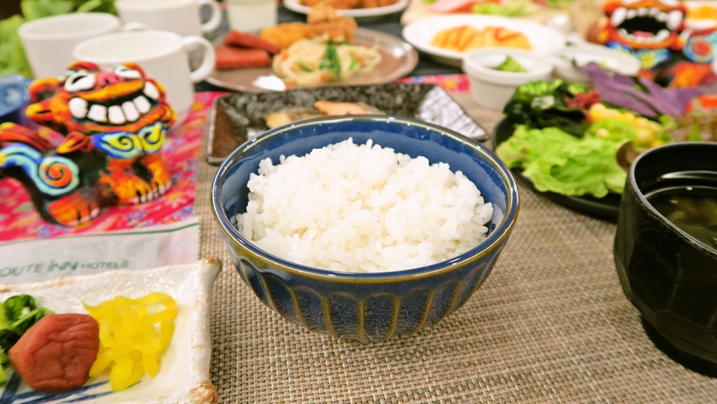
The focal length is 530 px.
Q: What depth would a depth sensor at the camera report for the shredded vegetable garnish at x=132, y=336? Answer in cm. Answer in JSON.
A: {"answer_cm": 21.3}
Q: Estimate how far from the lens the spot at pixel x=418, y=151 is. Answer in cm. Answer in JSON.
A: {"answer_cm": 26.0}
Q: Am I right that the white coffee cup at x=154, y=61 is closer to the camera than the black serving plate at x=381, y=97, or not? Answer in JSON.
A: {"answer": true}
